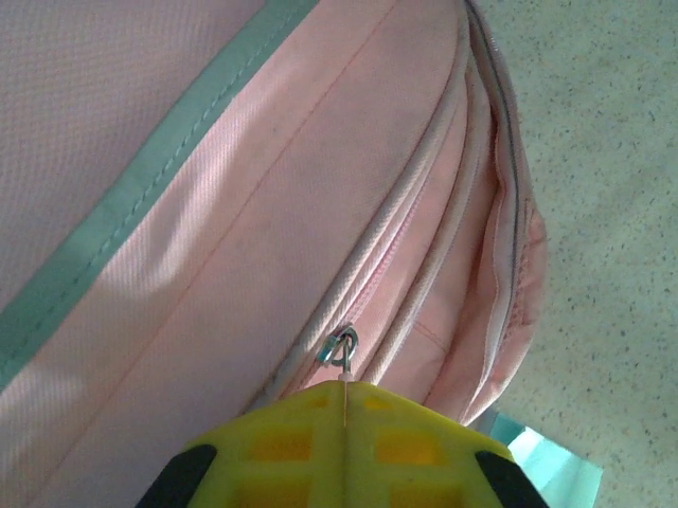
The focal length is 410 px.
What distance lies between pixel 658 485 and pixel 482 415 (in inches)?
5.06

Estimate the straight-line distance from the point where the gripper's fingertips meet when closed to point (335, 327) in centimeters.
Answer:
3.4

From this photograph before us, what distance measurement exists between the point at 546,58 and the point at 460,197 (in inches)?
8.04

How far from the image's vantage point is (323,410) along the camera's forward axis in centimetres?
7.6

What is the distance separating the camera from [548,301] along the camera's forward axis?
0.857 feet

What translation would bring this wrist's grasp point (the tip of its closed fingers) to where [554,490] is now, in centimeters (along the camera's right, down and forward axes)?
(12.0, 9.9, 13.5)

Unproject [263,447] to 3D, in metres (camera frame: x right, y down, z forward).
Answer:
(-0.013, 0.033, 0.070)

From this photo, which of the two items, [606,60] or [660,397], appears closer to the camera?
[660,397]

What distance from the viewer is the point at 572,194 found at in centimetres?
28.0

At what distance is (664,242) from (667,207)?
2.8cm

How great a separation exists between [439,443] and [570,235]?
25.3 cm

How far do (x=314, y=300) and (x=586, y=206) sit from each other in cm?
24.3

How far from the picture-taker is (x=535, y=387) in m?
0.248

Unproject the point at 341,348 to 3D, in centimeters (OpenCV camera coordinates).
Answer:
(0.1, 3.0, 13.0)

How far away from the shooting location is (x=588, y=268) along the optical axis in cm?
27.3

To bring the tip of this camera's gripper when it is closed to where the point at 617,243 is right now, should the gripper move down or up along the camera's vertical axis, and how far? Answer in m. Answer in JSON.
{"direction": "up", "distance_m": 0.041}

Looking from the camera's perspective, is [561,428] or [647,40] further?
[647,40]

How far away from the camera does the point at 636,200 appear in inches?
11.50

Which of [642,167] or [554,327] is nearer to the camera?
[554,327]

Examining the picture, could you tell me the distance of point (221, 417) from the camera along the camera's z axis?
10.9cm

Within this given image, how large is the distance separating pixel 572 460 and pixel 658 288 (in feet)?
0.453

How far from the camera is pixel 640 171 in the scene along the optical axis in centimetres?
29.8

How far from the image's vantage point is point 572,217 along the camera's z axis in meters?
0.277

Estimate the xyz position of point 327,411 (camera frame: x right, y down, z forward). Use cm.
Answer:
(-0.2, 2.9, 7.5)

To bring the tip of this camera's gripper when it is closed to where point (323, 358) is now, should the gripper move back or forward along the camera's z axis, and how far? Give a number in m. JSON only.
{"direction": "forward", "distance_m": 0.030}
